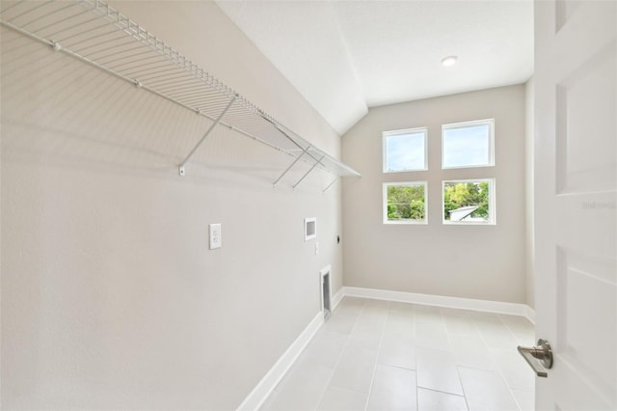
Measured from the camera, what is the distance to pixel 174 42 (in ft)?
3.53

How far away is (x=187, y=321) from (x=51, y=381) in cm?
48

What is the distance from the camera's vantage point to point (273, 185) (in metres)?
1.88

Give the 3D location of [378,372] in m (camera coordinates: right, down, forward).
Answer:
(0.56, 1.34, 1.99)

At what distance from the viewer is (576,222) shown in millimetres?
592

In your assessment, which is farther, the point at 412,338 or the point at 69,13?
the point at 412,338

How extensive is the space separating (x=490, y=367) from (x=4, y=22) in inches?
127

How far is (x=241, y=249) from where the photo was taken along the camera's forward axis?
152 centimetres

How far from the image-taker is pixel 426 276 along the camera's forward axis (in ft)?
11.1

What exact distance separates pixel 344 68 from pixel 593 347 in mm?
2520

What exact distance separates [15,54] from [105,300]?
0.73 m

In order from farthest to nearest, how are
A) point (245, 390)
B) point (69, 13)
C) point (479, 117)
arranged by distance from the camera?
point (479, 117) > point (245, 390) > point (69, 13)

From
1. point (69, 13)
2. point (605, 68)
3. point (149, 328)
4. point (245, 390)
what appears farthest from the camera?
point (245, 390)

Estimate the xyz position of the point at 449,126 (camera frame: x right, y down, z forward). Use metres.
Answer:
(1.88, -1.04, 3.29)

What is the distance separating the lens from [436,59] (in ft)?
7.97

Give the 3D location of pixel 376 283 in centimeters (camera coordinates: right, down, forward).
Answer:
(99, 113, 361)

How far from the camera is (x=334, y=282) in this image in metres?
3.35

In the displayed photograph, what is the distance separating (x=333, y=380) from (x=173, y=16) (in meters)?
2.44

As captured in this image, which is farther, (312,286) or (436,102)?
(436,102)

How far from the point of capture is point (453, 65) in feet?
8.37

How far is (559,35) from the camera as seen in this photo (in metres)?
0.66

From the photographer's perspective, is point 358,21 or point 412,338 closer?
point 358,21

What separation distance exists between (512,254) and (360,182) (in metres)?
2.07
